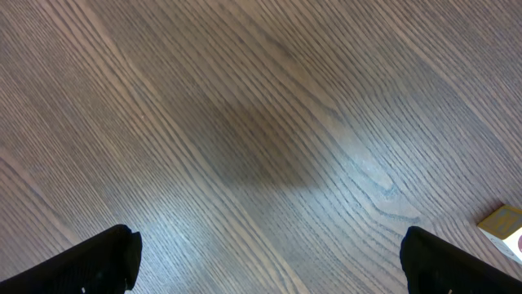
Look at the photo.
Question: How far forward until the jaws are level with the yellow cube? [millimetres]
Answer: 92 millimetres

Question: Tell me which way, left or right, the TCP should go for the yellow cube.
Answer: right

